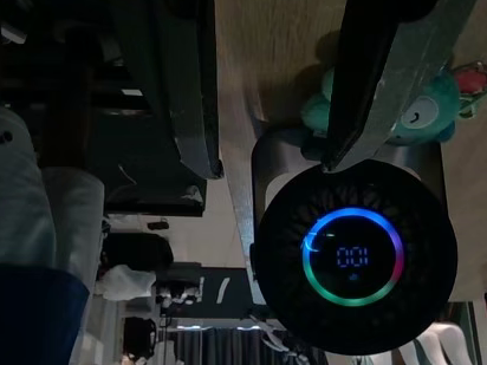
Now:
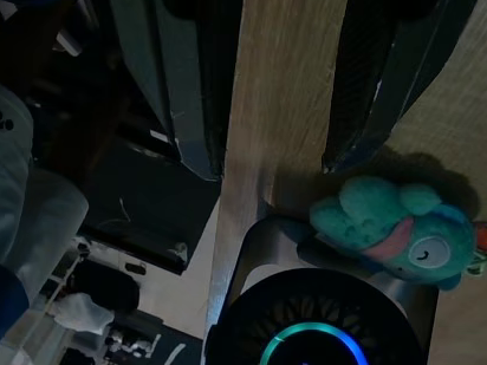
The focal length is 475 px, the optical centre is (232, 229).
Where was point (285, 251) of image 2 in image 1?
[291, 157]
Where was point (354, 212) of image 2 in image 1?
hidden
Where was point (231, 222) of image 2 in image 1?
[234, 149]
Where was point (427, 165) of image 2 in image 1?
hidden
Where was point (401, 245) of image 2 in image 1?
hidden
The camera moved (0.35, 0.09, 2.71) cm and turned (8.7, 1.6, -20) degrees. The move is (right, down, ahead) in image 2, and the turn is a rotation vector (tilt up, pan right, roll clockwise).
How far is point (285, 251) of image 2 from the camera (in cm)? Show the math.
Same point in image 1: (291, 157)
Lens distortion: small
With the camera's turn undone = (291, 157) rotated by (-8.7, -1.6, 20) degrees = (286, 250)
Parallax in x = 286 - 285 = 1 px, too small to triangulate
Depth by eye ≈ 31.4 cm
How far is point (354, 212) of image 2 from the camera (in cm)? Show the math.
Same point in image 1: hidden, so can't triangulate
Depth by eye ≈ 26.8 cm
